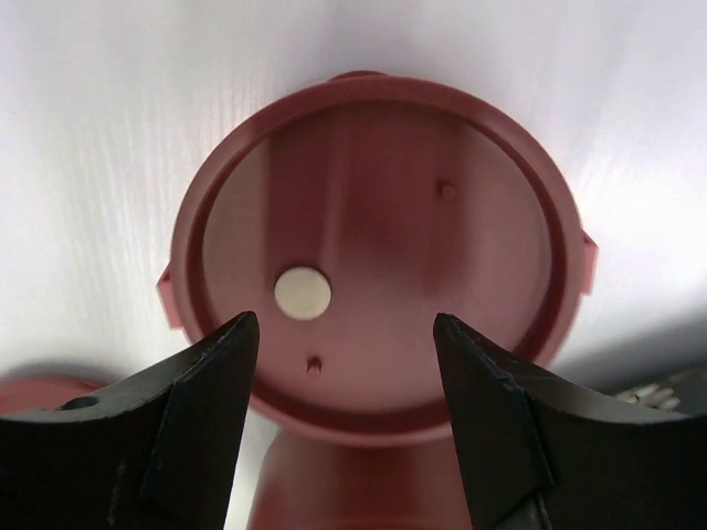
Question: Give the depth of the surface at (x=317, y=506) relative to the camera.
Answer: Its depth is about 18.8 cm.

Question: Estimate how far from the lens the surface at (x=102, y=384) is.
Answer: 25.6 cm.

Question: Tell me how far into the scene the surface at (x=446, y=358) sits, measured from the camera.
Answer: Looks like 13.6 cm.

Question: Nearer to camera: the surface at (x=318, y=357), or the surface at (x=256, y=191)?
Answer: Going with the surface at (x=256, y=191).

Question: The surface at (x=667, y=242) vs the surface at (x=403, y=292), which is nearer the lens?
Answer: the surface at (x=403, y=292)

